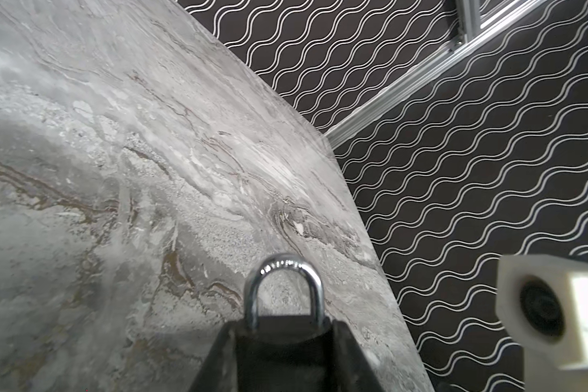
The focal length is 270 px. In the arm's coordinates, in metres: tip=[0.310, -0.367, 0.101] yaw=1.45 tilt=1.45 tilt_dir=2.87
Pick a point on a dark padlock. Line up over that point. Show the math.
Dark padlock: at (281, 372)
Where the gripper would land: (286, 340)
Offset right in the image: about -0.006 m
Offset up in the image: about -0.012 m
Image right, in the arm's axes = (cos(yaw), sin(yaw)) = (cos(1.45), sin(1.45)) = (0.121, 0.993)
Image up, in the arm's axes = (-sin(yaw), cos(yaw)) = (-0.993, 0.121)
Move = offset right * image right + offset up * image up = -0.006 * (0.121, 0.993) + (-0.012) * (-0.993, 0.121) = (0.011, -0.007) m
Goal = tip + move = (0.310, -0.367) + (0.011, -0.007) = (0.321, -0.374) m
Distance to move = sqrt(0.011^2 + (-0.007)^2) = 0.013 m
Lined up to begin with (within 0.02 m)? 0.013 < 0.02, so yes
